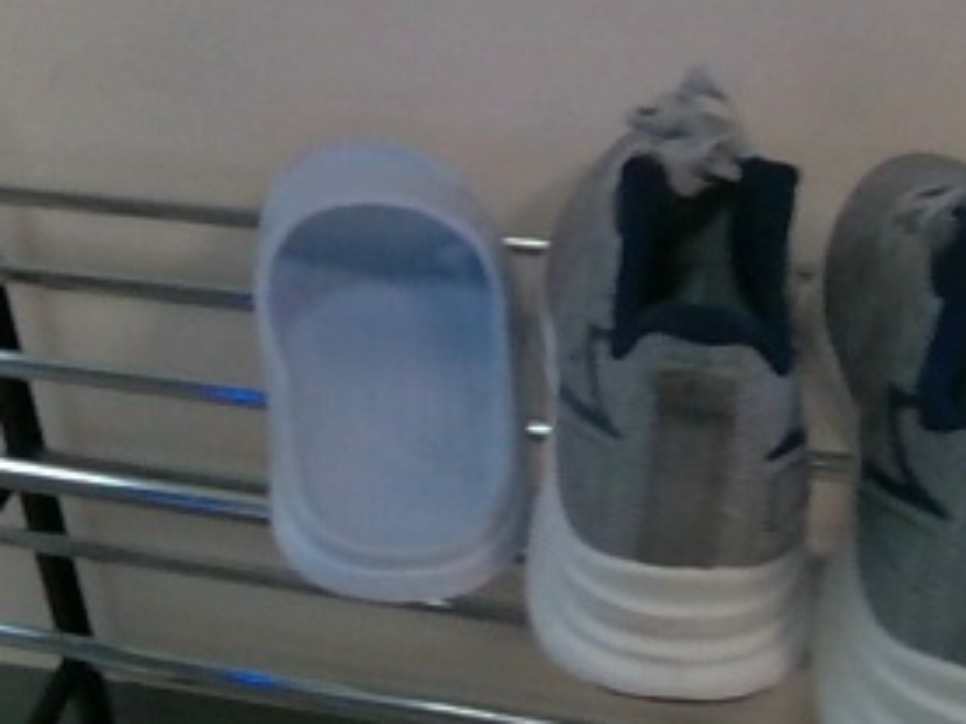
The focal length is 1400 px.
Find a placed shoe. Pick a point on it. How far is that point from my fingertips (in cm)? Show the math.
Where the fingertips would meet: pixel (550, 577), depth ≈ 10.0 cm
Placed shoe: pixel (670, 512), depth ≈ 38.1 cm
Ahead = object depth - fingertip depth = 38.1 - 10.0 = 28.1 cm
Right of the fingertips ≈ 5.5 cm
Down from the fingertips ≈ 4.5 cm
Total distance = √(ahead² + right² + down²) = √(28.1² + 5.5² + 4.5²) = 29.0 cm
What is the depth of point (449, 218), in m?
0.50
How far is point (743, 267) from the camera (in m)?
0.41
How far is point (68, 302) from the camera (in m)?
0.67
